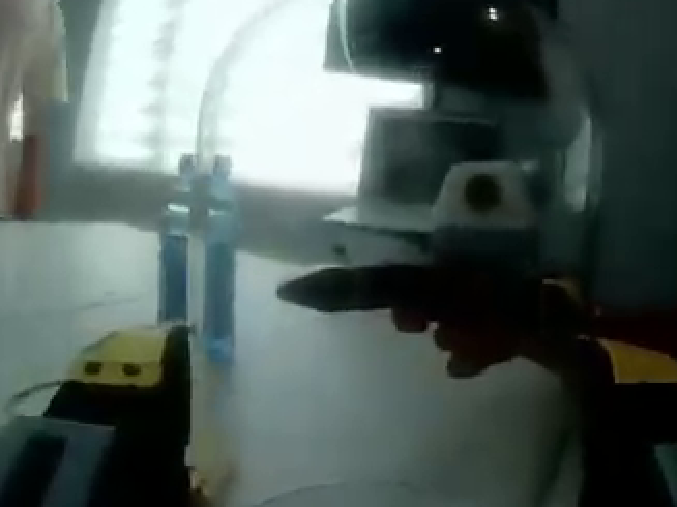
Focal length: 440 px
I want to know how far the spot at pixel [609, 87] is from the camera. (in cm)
100.3 centimetres.
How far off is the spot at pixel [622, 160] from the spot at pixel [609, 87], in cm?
21.6 centimetres.
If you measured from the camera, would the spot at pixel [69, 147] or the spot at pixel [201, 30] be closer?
The spot at pixel [201, 30].
